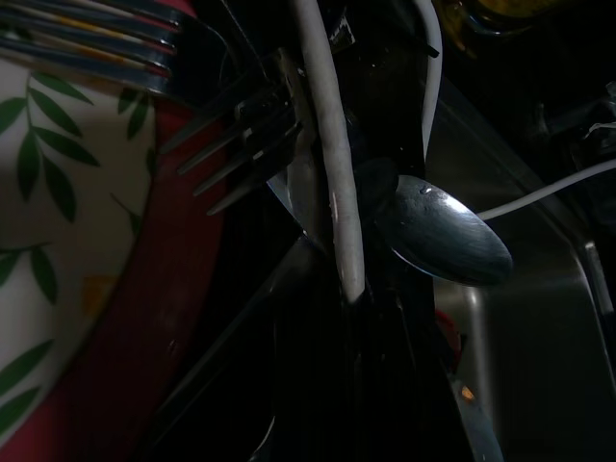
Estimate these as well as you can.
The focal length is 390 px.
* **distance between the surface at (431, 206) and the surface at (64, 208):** 0.11 m
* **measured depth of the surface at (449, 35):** 0.33 m
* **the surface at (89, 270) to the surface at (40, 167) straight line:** 0.03 m
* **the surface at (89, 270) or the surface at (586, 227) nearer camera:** The surface at (89, 270)
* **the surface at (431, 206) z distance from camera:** 0.14 m
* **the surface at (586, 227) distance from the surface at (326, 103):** 0.64 m
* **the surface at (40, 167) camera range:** 0.10 m
